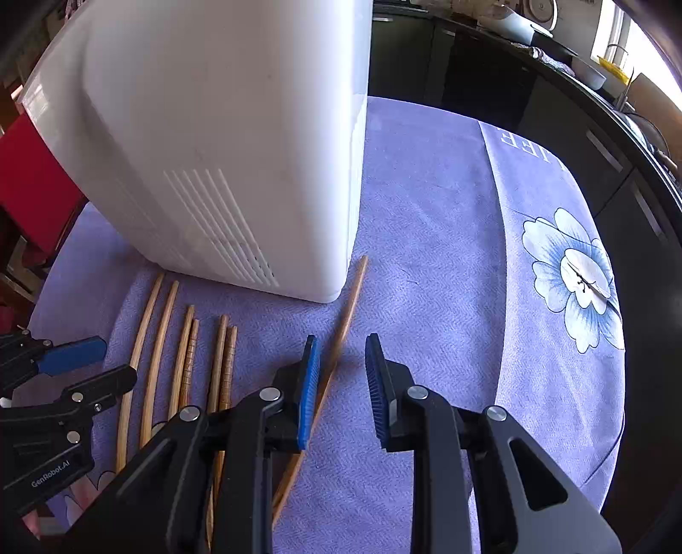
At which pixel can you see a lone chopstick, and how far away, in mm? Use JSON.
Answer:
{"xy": [351, 298], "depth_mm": 148}

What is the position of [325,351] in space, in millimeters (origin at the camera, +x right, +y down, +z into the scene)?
(-7, 37, 137)

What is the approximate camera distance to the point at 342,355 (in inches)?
5.36

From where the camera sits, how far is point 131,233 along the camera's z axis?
112mm

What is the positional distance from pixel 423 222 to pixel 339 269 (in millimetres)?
90

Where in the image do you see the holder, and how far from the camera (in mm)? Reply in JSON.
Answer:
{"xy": [222, 149], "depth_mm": 54}

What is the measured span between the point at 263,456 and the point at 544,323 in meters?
0.181

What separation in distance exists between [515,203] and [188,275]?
26.9cm

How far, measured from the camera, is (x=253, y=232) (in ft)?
0.303

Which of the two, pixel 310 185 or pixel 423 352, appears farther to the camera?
pixel 423 352

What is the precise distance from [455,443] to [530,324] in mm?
129

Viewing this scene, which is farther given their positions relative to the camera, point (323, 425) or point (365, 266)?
point (365, 266)

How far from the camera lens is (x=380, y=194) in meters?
0.186

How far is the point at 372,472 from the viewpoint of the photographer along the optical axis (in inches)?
4.21

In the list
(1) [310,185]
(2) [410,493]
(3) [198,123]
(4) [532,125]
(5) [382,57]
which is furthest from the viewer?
(5) [382,57]

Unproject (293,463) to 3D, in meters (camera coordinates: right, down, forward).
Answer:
(-0.023, 0.090, 0.106)

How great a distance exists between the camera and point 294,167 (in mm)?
60

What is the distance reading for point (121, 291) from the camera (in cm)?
15.5

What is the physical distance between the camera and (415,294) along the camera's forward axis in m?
0.151
